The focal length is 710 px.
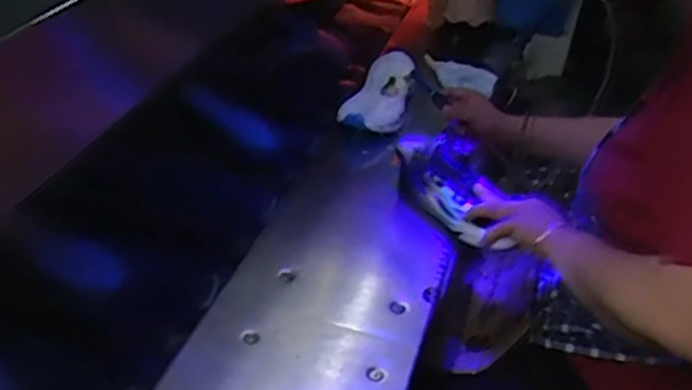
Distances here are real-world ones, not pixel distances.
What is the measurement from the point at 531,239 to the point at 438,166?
0.537ft

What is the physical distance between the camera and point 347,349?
2.586ft

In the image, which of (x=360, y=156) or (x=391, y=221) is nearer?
(x=391, y=221)

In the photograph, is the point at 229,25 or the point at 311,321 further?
the point at 229,25

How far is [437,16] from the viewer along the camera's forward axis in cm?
149.2

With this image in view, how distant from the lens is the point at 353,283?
0.886 metres

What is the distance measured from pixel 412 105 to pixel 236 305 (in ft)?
1.759

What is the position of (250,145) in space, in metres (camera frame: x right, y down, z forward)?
(-0.162, -0.084, 1.204)

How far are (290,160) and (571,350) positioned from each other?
571 mm

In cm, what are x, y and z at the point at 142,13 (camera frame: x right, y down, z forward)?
(-35.0, -31.2, 122.7)

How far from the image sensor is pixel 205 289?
88.2 centimetres

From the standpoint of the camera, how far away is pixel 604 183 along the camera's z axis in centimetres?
84.1

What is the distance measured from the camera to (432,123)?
1.179 m

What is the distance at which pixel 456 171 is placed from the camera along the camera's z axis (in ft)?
3.059

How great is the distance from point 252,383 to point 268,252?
0.219m

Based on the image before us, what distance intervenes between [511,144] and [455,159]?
34.7 cm

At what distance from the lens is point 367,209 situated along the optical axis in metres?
1.021

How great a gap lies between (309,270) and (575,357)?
341mm

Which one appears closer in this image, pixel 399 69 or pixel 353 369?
pixel 353 369

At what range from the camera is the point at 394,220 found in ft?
3.284

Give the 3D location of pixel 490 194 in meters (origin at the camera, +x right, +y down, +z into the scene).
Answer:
(0.184, -0.001, 0.912)

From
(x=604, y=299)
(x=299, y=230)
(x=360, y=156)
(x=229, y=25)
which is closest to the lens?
(x=604, y=299)

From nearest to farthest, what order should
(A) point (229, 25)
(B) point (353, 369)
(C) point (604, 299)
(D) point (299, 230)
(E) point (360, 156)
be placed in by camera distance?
1. (C) point (604, 299)
2. (B) point (353, 369)
3. (D) point (299, 230)
4. (E) point (360, 156)
5. (A) point (229, 25)
